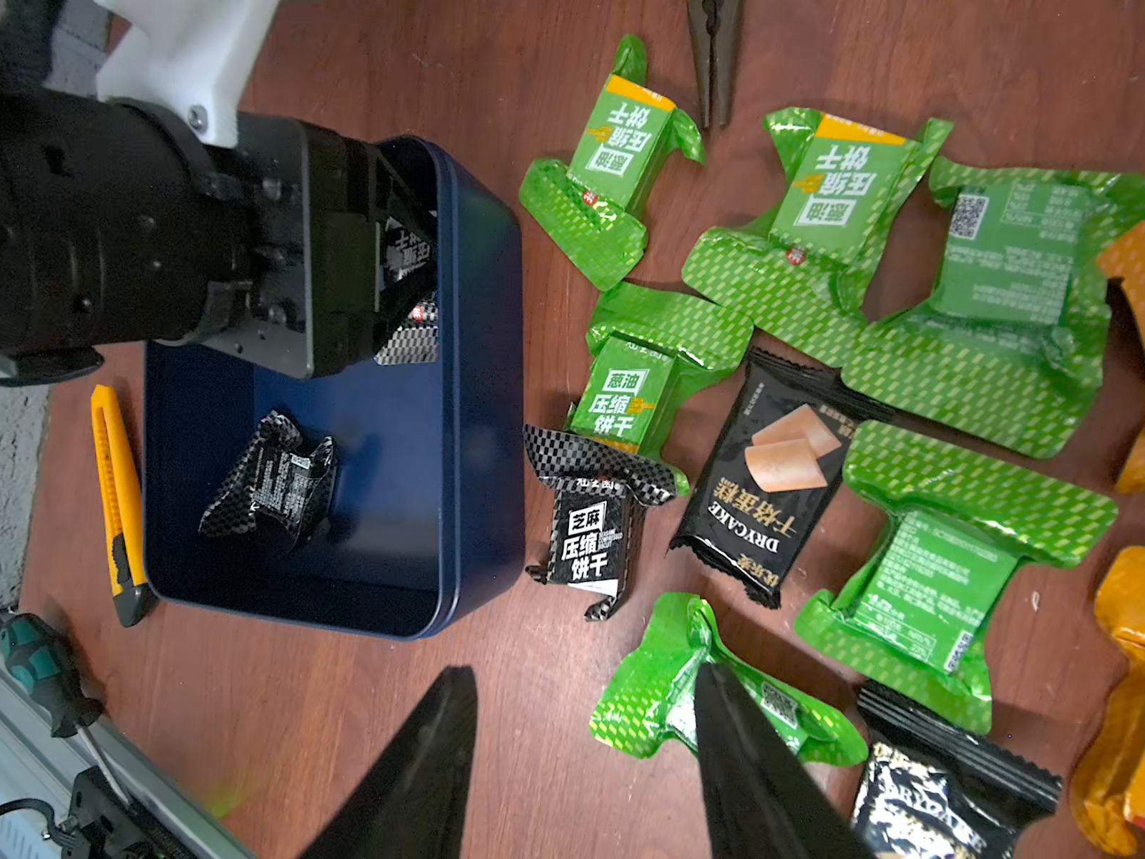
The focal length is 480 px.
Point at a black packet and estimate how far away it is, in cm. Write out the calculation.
Location: (747, 529)
Endpoints: (711, 567), (829, 370)
Apparent size = sqrt((829 - 711)^2 + (567 - 370)^2) = 230 px
Physical size ≈ 8.1 cm
Distance = focal length * physical size / apparent size = 480 * 8.1 / 230 = 16.9 cm
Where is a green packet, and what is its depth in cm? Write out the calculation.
Location: (980, 517)
Endpoints: (905, 694), (991, 458)
Apparent size = sqrt((991 - 905)^2 + (694 - 458)^2) = 251 px
Physical size ≈ 7.6 cm
Distance = focal length * physical size / apparent size = 480 * 7.6 / 251 = 14.5 cm
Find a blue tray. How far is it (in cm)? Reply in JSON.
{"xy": [418, 552], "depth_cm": 24.7}
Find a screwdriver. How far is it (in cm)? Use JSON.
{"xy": [41, 663], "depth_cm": 35.4}
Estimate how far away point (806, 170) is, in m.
0.167
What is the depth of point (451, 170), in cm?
18.3
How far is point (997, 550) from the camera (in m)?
0.149
